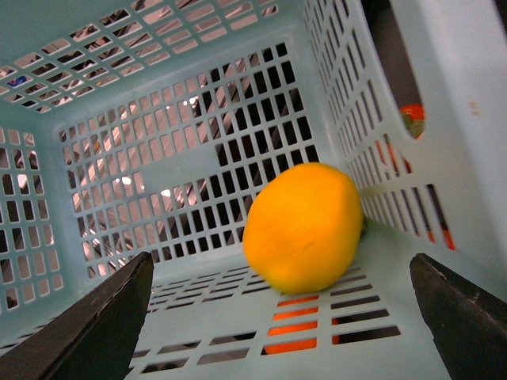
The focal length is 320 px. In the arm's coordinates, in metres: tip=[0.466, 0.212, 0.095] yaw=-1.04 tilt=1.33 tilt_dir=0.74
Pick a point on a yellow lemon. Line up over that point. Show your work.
Yellow lemon: pixel (305, 226)
Spot straight below the gripper: (371, 323)
Gap right in the picture: about -0.020 m
Gap up in the picture: about 0.056 m
Picture right, in the arm's axes = (cos(yaw), sin(yaw)) = (cos(-1.04), sin(-1.04)) = (0.506, -0.862)
Picture up, in the arm's axes = (-sin(yaw), cos(yaw)) = (0.862, 0.506)
Move = gap right * picture right + gap up * picture up = -0.020 * (0.506, -0.862) + 0.056 * (0.862, 0.506) = (0.038, 0.046) m
New position = tip + move = (0.466, 0.212) + (0.038, 0.046) = (0.504, 0.258) m
Distance to move = sqrt(0.038^2 + 0.046^2) = 0.060 m
Lined up already (within 0.02 m)? 0.060 >= 0.02, so no
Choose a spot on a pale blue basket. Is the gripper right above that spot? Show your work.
Pale blue basket: pixel (191, 142)
Spot straight below the gripper: (371, 323)
Gap right in the picture: about -0.131 m
Gap up in the picture: about 0.203 m
Picture right, in the arm's axes = (cos(yaw), sin(yaw)) = (cos(-1.04), sin(-1.04)) = (0.506, -0.862)
Picture up, in the arm's axes = (-sin(yaw), cos(yaw)) = (0.862, 0.506)
Move = gap right * picture right + gap up * picture up = -0.131 * (0.506, -0.862) + 0.203 * (0.862, 0.506) = (0.109, 0.216) m
New position = tip + move = (0.466, 0.212) + (0.109, 0.216) = (0.575, 0.428) m
Distance to move = sqrt(0.109^2 + 0.216^2) = 0.242 m
Lined up (within 0.02 m)? 0.242 >= 0.02, so no
